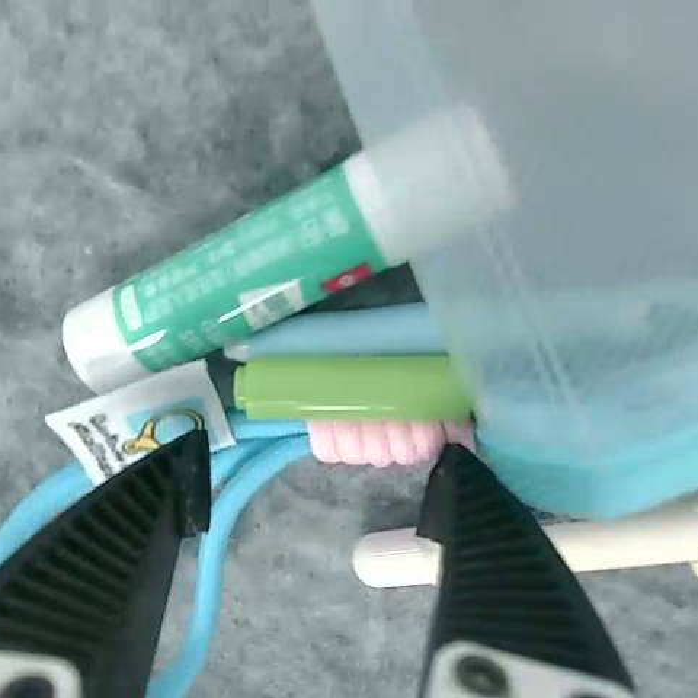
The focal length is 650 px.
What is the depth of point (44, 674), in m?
0.08
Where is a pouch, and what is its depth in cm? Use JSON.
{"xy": [548, 218], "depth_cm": 11.6}
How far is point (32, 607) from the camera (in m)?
0.09
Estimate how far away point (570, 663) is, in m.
0.08
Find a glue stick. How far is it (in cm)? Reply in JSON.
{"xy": [272, 278], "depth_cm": 11.8}
